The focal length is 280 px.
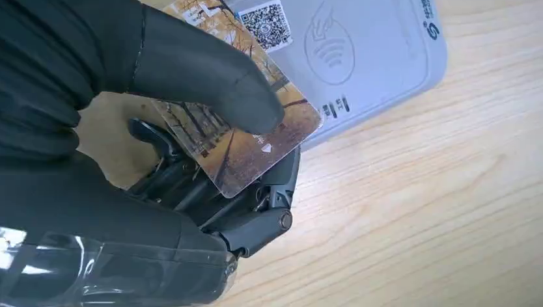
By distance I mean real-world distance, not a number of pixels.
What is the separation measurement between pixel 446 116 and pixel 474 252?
11.5 centimetres

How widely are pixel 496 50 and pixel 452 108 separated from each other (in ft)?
0.167

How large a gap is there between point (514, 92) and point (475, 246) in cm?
12.1

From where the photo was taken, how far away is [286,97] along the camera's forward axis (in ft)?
0.443

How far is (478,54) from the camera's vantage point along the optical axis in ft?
0.625

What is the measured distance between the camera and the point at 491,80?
196mm

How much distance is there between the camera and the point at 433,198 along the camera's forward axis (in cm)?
20.2

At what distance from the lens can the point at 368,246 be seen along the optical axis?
195 mm

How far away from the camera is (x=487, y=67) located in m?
0.194

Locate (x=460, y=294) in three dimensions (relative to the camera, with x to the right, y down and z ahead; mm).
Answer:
(153, 115, 225)

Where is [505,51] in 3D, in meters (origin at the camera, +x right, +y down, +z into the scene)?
(0.163, -0.071, 0.195)

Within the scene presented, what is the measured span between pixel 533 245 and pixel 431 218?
4.40 inches

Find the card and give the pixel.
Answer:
[245,137]

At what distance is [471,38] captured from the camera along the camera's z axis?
0.187m

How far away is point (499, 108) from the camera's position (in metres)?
0.202
